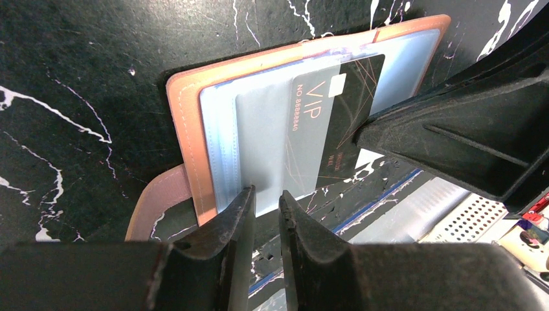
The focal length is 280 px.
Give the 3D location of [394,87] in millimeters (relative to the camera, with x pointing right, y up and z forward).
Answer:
(72, 41, 160)

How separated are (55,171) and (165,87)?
0.046 meters

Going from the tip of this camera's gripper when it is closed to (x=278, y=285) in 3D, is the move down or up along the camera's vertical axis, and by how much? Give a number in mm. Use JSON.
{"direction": "down", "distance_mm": 117}

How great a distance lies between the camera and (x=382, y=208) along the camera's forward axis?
13.28 inches

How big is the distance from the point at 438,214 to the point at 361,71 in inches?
25.44

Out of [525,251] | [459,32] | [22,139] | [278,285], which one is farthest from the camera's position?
[525,251]

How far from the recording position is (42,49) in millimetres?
72

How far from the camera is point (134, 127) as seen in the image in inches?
3.90

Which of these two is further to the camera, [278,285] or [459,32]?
[278,285]

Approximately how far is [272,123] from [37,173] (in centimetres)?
8.7

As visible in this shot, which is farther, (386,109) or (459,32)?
(459,32)

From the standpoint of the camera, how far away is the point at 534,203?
12.9 centimetres

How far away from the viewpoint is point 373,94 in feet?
0.502

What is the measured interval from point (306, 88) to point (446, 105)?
71 mm

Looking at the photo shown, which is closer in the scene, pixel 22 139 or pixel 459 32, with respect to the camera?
pixel 22 139

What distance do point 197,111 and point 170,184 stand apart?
0.037 m

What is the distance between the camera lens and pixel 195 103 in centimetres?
10.0

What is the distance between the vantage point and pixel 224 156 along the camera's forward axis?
123 mm

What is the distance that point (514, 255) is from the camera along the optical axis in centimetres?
238.5

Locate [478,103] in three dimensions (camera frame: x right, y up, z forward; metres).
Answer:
(0.100, 0.026, 0.132)

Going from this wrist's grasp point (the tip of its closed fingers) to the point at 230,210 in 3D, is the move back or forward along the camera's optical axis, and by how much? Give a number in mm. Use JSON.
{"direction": "back", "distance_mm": 42}

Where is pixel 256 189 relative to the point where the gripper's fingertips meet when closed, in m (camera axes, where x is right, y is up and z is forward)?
(-0.004, 0.001, 0.001)

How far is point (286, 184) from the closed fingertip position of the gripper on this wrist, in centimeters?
1.8

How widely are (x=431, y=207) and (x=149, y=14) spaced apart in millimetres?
593

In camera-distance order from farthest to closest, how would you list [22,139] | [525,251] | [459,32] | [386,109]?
[525,251] → [459,32] → [386,109] → [22,139]

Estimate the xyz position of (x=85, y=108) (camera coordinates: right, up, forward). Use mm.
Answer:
(-57, 15, 86)

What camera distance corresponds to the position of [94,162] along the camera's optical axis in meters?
0.098
